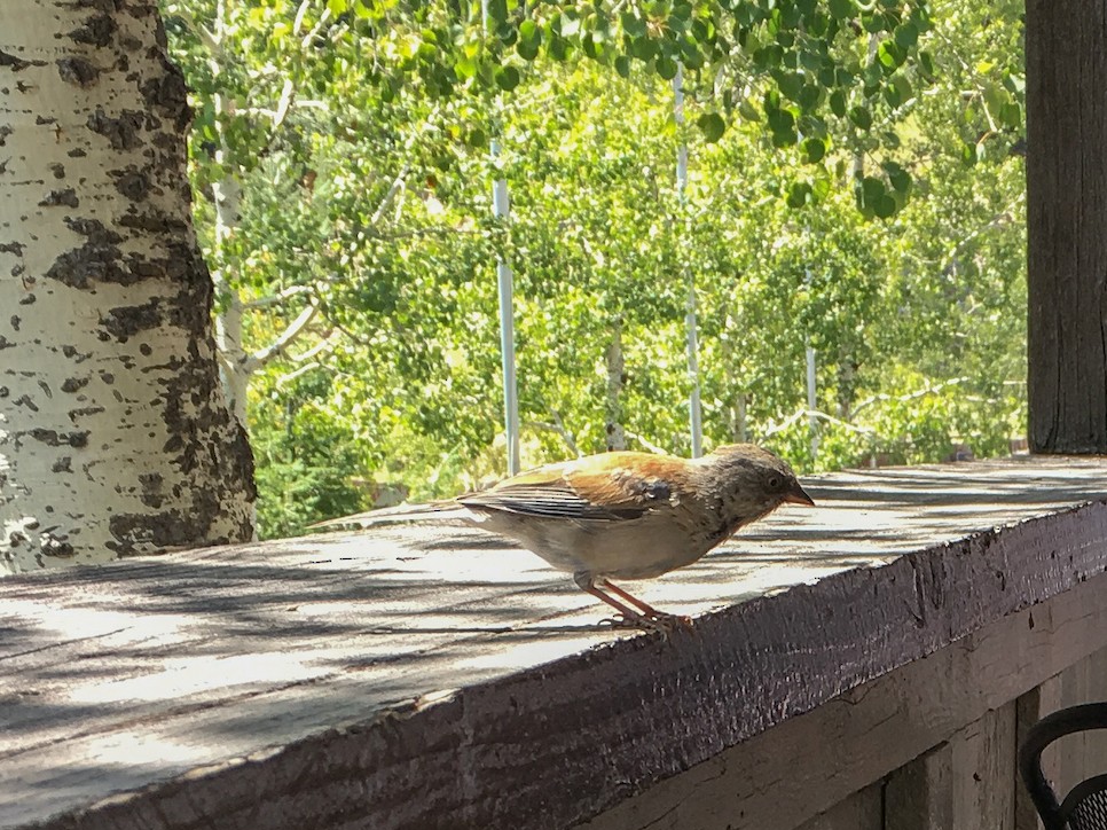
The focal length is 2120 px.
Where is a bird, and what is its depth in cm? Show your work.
Pixel: (621, 515)
Edge pixels: (312, 527), (811, 502)
Size in pixels = sqrt((811 - 312)**2 + (527 - 502)**2) = 500 px
Physical size ~ 15.0 cm
Distance = focal length * physical size / size in pixels = 2120 * 15.0 / 500 = 63.6 cm
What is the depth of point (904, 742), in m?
0.737
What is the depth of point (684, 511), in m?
0.635
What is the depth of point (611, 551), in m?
0.617
